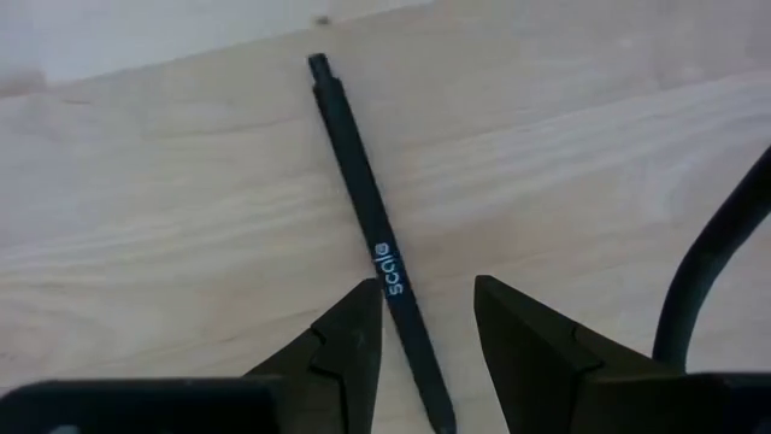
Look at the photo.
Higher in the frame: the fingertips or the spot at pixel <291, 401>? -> The fingertips.
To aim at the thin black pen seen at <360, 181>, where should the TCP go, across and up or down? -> Left: 0.020 meters and up: 0.023 meters.
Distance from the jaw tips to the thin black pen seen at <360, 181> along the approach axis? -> 0.033 meters.
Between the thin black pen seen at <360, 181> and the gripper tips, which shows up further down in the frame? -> The gripper tips.
